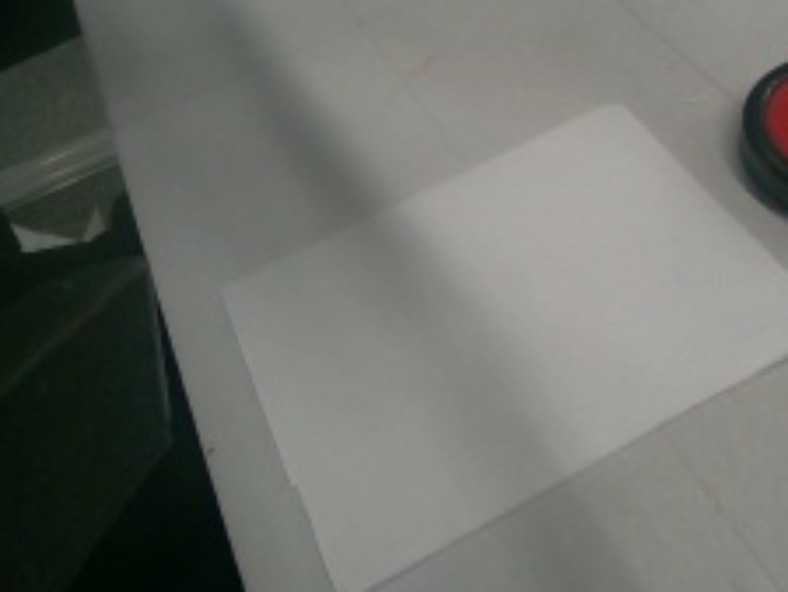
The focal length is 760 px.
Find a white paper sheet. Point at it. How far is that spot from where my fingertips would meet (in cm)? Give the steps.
Where the fingertips would meet: at (528, 281), depth ≈ 11.2 cm
White paper sheet: at (481, 338), depth ≈ 21.6 cm
Forward = object depth − fingertip depth = 21.6 − 11.2 = 10.4 cm
Right of the fingertips ≈ -0.5 cm
Down from the fingertips ≈ 2.2 cm
Total distance = √(forward² + right² + down²) = √(10.4² + (-0.5)² + 2.2²) = 10.6 cm
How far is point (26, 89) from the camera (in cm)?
134.6
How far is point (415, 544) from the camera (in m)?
0.18
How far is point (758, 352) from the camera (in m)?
0.20
